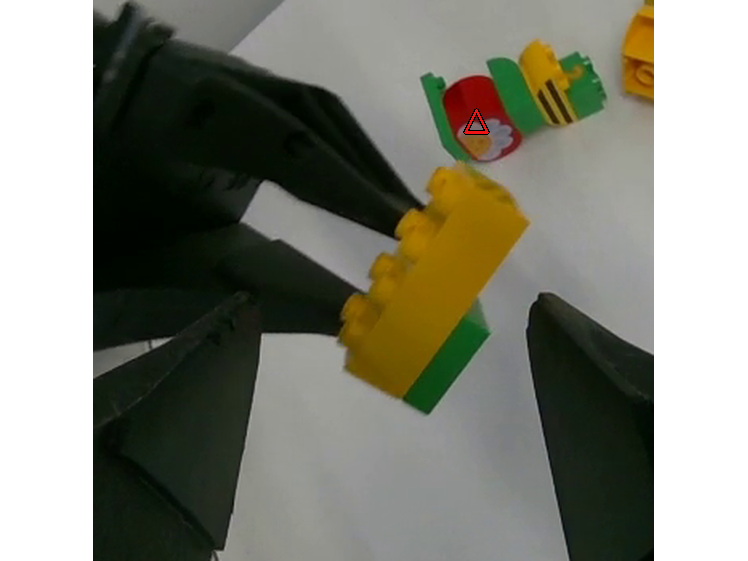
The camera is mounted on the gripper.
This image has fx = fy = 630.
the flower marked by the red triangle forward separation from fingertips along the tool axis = 233 mm
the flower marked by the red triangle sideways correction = Right 52 mm
